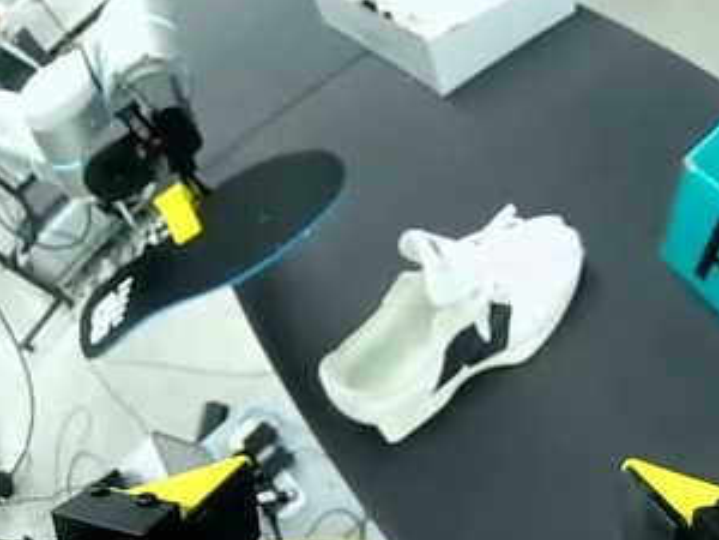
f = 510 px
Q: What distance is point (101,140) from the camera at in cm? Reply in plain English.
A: Seen from the camera, point (101,140) lies at a depth of 40.6 centimetres.
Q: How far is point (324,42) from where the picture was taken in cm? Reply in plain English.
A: Seen from the camera, point (324,42) lies at a depth of 88.2 centimetres.
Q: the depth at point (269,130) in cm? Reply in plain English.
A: Measured from the camera, point (269,130) is 80.4 centimetres away.
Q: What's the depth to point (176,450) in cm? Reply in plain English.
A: From where the picture was taken, point (176,450) is about 118.6 centimetres away.
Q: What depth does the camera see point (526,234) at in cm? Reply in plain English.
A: From the viewpoint of this photo, point (526,234) is 47.4 centimetres away.
